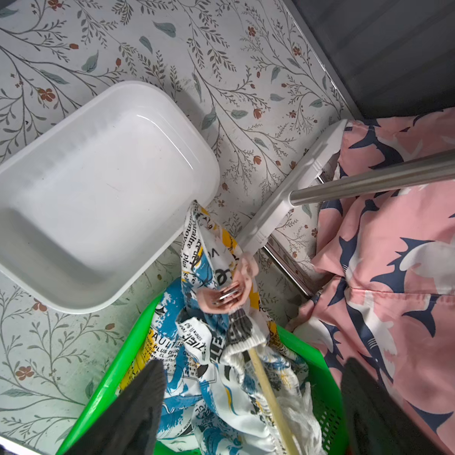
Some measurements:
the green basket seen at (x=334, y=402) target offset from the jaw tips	Right 135 millimeters, down 339 millimeters, forward 189 millimeters
